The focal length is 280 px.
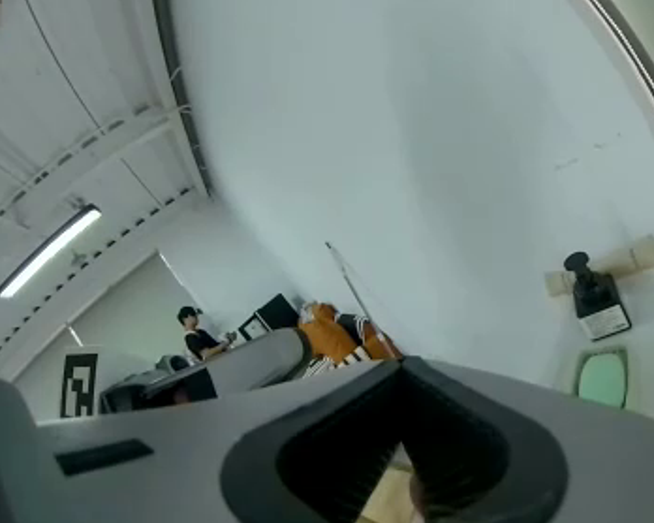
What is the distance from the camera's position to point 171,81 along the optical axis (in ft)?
6.003

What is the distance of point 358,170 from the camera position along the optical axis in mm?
768

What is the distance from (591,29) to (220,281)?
13.605 ft

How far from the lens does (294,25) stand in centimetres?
57.8

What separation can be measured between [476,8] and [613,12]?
0.756ft

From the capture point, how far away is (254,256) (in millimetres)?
3874

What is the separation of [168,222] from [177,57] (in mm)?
2864

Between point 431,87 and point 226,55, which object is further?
point 226,55

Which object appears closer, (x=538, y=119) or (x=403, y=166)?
(x=538, y=119)

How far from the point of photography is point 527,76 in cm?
26.2

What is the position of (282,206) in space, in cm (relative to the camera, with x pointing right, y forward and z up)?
(-25.7, 163.8, 31.1)

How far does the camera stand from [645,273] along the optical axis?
0.809 ft

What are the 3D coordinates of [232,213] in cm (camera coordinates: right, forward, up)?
(-131.5, 395.1, 63.3)

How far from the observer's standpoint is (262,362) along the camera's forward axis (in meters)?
0.179

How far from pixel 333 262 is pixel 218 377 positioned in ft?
4.553

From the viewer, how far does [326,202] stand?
3.600ft

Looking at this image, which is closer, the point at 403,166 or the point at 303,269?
the point at 403,166

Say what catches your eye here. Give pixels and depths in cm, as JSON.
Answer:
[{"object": "soap", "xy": [606, 377], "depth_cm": 24.0}]
